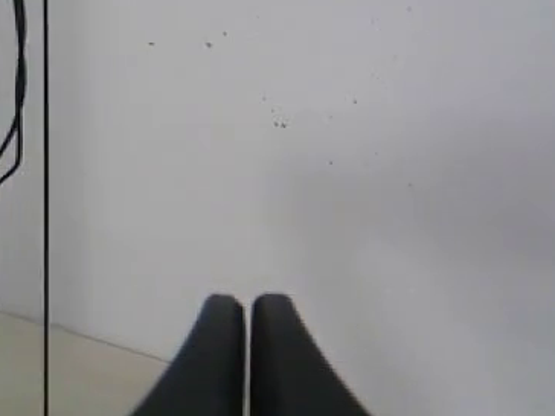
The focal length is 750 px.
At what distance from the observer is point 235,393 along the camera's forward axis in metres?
0.09

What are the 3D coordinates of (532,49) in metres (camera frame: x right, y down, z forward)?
(0.228, -0.142, 0.670)

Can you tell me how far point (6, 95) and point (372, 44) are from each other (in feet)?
1.95

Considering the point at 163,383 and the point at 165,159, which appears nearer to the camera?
the point at 163,383

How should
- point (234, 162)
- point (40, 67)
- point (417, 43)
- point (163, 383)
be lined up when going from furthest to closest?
1. point (40, 67)
2. point (234, 162)
3. point (417, 43)
4. point (163, 383)

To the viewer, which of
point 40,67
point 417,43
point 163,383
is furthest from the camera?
point 40,67

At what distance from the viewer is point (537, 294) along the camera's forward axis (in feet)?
2.30

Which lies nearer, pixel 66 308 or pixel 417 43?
pixel 417 43

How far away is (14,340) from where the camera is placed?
1.05 m

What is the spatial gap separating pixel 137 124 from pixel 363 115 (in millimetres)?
314

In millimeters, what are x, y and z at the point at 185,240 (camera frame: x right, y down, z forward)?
(-113, 39, 922)

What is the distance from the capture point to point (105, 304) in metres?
1.02

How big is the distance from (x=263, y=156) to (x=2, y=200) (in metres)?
0.48

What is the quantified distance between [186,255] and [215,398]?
84.5 cm

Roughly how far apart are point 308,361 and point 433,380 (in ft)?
2.32

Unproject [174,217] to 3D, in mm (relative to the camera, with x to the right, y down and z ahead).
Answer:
(-127, 11, 926)

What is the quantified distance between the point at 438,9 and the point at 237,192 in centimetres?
30.7

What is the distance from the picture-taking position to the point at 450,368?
758mm

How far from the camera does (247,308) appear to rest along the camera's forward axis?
110 mm

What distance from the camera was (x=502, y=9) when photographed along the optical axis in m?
0.68

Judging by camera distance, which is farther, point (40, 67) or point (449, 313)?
point (40, 67)

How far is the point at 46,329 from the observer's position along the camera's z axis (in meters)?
1.08

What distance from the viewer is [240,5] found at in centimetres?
83.1
